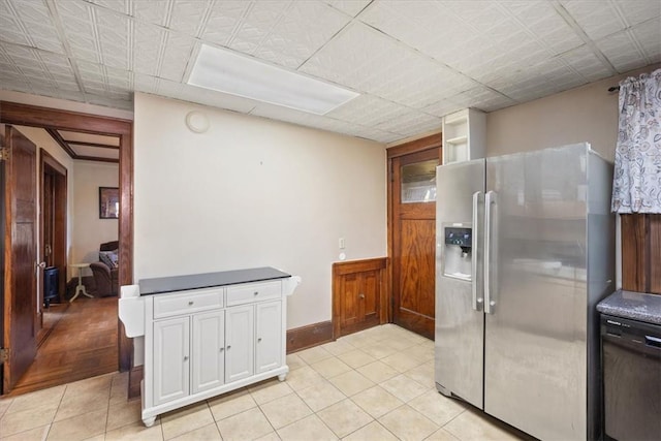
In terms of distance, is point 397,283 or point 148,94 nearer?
point 148,94

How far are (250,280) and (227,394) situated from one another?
93 cm

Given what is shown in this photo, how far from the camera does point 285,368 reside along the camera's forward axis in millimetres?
2631

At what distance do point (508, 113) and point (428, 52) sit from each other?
1.38 metres

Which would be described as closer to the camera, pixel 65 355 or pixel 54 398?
pixel 54 398

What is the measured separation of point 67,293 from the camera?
531cm

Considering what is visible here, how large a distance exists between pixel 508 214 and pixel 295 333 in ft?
7.67

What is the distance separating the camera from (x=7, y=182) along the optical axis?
2.40 m

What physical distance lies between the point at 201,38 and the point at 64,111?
1.69 metres

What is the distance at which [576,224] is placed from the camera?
172 cm

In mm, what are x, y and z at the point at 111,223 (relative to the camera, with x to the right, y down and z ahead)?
(-4543, 64, 6242)

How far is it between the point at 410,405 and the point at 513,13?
260cm

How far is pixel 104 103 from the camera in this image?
2615 millimetres

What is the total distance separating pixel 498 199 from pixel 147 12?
2301 mm

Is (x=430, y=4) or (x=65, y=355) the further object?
(x=65, y=355)

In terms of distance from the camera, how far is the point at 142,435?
1968 millimetres

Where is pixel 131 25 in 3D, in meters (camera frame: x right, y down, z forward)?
(-1.05, -1.03, 1.59)

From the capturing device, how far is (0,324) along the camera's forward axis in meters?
2.42

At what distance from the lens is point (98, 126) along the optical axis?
8.62ft

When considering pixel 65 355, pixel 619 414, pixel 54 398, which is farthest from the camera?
pixel 65 355

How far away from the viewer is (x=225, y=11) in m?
1.49

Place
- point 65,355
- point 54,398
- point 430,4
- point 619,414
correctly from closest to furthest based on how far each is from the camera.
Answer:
1. point 430,4
2. point 619,414
3. point 54,398
4. point 65,355

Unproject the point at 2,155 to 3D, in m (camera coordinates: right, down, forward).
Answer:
(-2.57, -0.51, 2.37)
